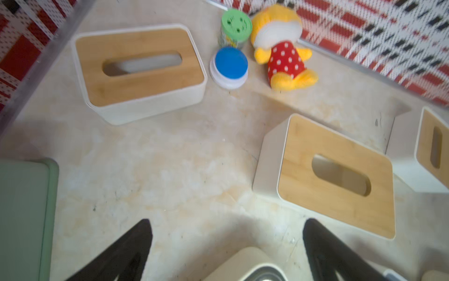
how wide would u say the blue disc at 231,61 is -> Around 7.1 cm, I'd say.
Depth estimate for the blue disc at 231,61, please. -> About 33.3 cm.
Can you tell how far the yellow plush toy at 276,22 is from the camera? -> Roughly 32.9 cm.
